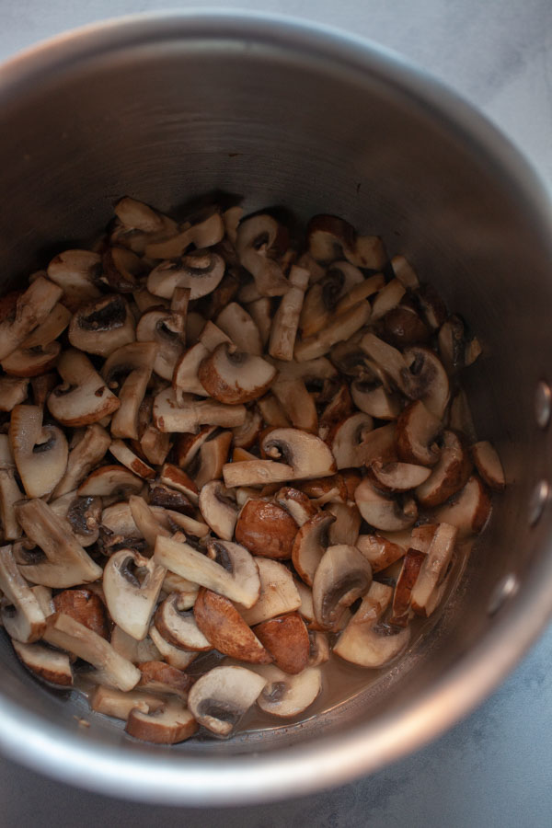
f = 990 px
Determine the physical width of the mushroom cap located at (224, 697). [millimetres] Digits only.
28
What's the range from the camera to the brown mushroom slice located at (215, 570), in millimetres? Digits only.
386
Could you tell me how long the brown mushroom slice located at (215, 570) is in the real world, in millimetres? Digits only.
43
